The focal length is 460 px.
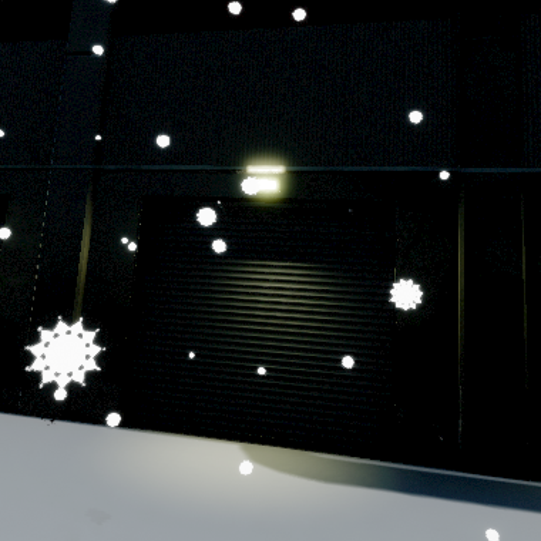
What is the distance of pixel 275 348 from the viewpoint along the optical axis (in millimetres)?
8736

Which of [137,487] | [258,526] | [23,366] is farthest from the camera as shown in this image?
[23,366]

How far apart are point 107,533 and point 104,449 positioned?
261 centimetres

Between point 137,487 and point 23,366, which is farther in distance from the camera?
point 23,366

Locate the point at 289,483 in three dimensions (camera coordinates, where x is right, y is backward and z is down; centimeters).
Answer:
(25, -667, 290)

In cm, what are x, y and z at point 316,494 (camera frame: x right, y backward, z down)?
(60, -636, 290)

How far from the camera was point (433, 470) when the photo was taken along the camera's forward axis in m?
7.58

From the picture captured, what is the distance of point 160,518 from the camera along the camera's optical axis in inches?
213

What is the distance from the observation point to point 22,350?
9.27 metres

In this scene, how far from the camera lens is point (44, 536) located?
4.89 metres

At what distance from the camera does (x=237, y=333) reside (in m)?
8.88

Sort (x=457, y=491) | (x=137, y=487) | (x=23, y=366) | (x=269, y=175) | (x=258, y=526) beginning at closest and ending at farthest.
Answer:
(x=258, y=526) → (x=137, y=487) → (x=457, y=491) → (x=269, y=175) → (x=23, y=366)

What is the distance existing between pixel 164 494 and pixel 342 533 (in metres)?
2.22

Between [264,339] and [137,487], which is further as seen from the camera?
[264,339]

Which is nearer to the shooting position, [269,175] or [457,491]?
[457,491]

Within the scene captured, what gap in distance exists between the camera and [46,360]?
867 mm

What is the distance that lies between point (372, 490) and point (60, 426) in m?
5.48

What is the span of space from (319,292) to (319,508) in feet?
12.2

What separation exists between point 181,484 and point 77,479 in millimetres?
1380

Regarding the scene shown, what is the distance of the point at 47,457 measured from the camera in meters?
6.95

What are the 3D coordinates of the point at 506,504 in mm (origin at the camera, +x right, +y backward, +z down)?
(3119, -6486, 3059)

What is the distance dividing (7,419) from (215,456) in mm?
4124

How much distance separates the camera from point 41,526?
507cm
